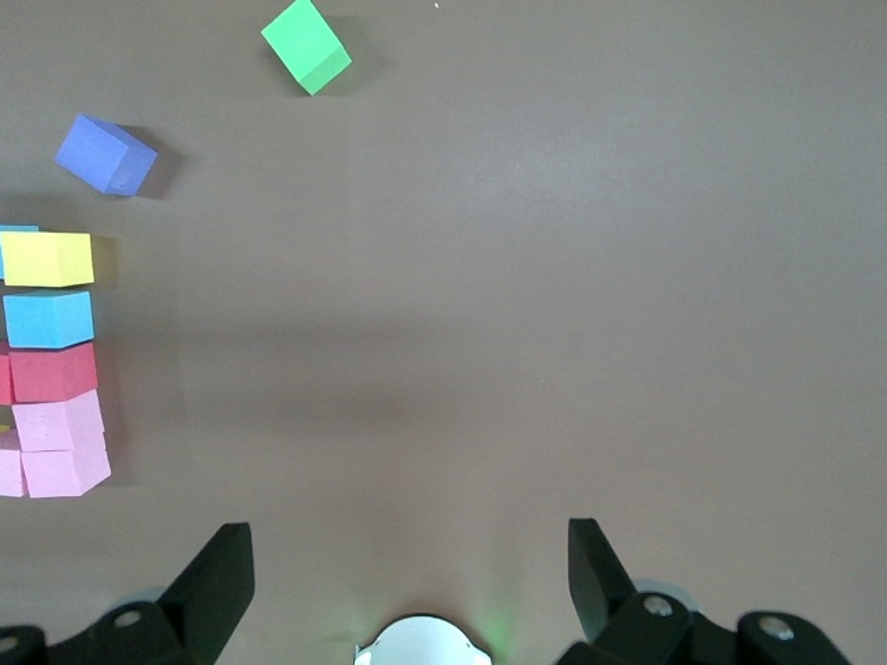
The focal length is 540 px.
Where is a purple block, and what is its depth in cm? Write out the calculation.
Position in the image: (50, 426)
Edges: (55, 402), (64, 449)
Apparent size = √((64 - 55)² + (449 - 402)²) = 48 px
Actual size ≈ 5.8 cm
Distance from the camera = focal length × actual size / apparent size = 540 × 5.8 / 48 = 65.2 cm
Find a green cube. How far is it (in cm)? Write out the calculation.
Position in the image: (300, 35)
Edges: (283, 63), (330, 28)
Apparent size = √((330 - 283)² + (63 - 28)²) = 59 px
Actual size ≈ 6.0 cm
Distance from the camera = focal length × actual size / apparent size = 540 × 6.0 / 59 = 54.9 cm
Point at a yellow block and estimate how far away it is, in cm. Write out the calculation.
Position in the image: (38, 259)
Edges: (47, 233), (47, 286)
Apparent size = 286 - 233 = 53 px
Actual size ≈ 5.9 cm
Distance from the camera = focal length × actual size / apparent size = 540 × 5.9 / 53 = 60.1 cm
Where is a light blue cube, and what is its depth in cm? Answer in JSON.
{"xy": [100, 153], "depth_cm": 57.3}
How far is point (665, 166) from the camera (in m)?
0.62
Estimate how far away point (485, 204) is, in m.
0.64
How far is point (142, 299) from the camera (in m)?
0.66
